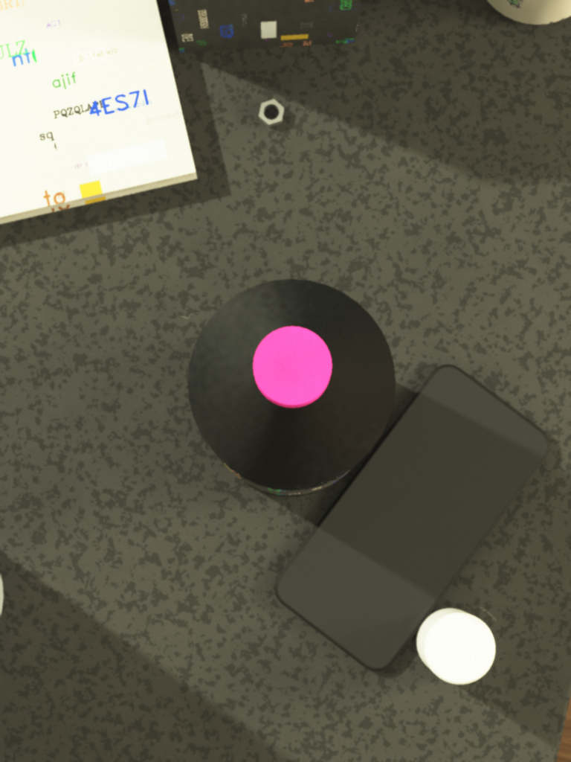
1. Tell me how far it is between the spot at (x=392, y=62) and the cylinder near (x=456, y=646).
32.5 centimetres
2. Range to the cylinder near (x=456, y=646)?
93.6 centimetres
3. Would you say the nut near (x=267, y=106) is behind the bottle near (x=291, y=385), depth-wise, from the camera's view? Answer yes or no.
yes
